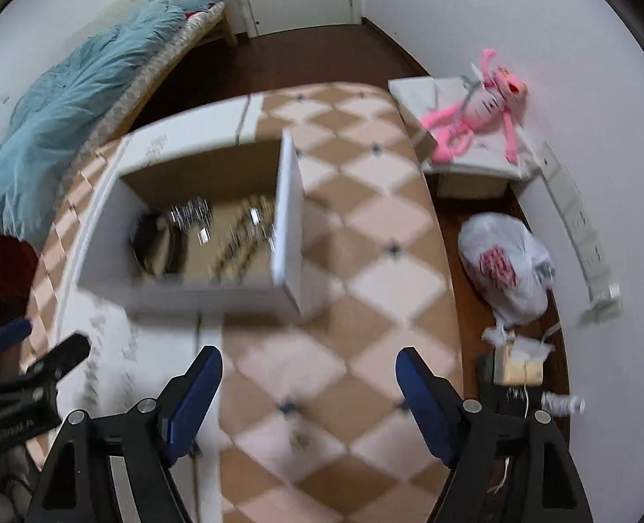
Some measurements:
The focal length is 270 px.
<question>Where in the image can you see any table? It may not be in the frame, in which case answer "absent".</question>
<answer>(354, 288)</answer>
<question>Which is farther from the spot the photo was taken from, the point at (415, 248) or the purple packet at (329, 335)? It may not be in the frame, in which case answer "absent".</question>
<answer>absent</answer>
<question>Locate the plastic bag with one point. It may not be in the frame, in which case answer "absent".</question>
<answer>(504, 261)</answer>
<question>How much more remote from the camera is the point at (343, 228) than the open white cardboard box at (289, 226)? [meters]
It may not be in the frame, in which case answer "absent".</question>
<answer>0.065 meters</answer>
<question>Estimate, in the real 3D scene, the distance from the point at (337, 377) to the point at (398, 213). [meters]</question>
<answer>0.145 meters</answer>
